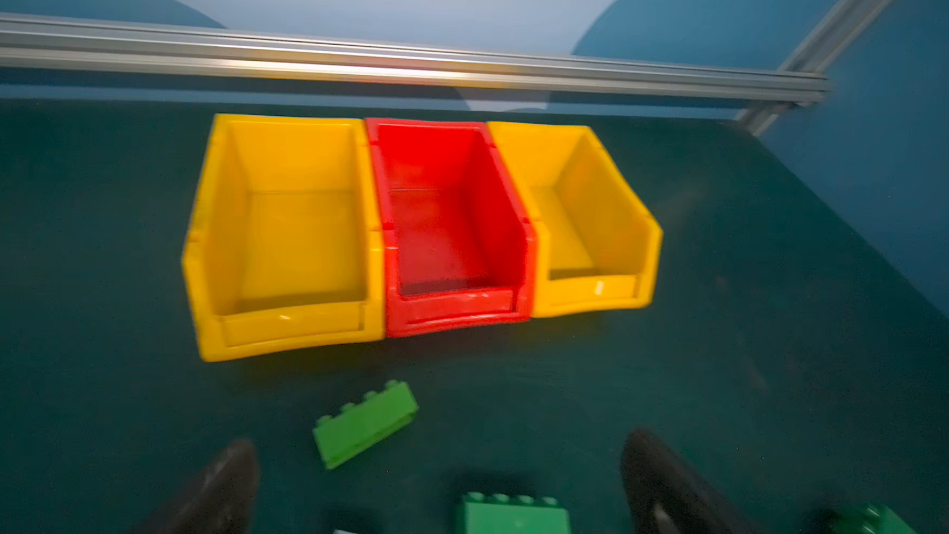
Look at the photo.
How far off is the red bin near (460, 248) from whoever took this picture (mm)? Digits only.

346

How far off is the green brick near (345, 434) from whoever took this picture (mm)? Digits only.

220

How far off is the yellow bin near (285, 241) from whoever took this picture (mm)? Digits only.

318

Sideways, where's the yellow bin near (285, 241) compared to the fingertips (mm)?

130 left

How much lateral travel brings the tool tip in line with the red bin near (460, 248) (mm)?

26 right

teleop check: sideways distance from claw to the green brick near (345, 434) (mm)?

53 left

